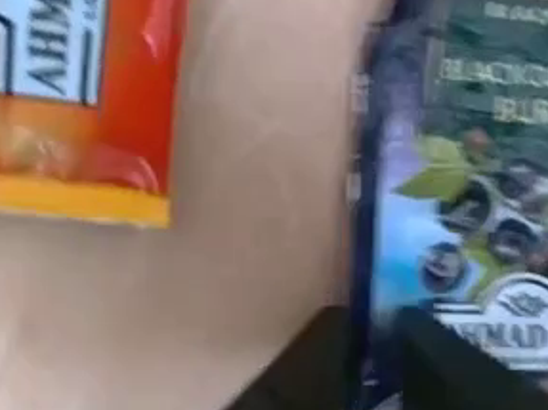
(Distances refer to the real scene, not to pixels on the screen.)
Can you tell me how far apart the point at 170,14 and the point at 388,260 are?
0.050m

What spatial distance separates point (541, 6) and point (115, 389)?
0.092 meters

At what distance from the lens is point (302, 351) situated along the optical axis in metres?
0.084

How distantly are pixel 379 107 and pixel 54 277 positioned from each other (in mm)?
55

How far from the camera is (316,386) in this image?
0.073 meters

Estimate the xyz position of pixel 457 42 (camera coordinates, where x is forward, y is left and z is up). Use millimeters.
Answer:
(95, -29, 25)

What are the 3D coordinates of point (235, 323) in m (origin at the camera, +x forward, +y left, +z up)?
(0.102, 0.006, -0.020)

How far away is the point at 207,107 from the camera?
9.1cm

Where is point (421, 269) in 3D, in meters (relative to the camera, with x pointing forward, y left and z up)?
(0.101, -0.025, -0.011)

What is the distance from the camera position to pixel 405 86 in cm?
9.5

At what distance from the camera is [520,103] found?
0.325ft

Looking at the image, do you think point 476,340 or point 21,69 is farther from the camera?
point 476,340

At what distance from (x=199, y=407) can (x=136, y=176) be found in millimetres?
43

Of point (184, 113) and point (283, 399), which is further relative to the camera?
point (184, 113)

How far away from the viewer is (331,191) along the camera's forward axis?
101 millimetres

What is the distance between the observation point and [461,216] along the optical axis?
10.1cm

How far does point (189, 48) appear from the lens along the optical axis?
0.088m

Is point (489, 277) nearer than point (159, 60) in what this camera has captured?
No

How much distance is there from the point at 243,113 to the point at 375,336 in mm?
42

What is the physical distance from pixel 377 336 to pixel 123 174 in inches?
1.91

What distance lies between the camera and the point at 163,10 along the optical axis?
0.082 metres
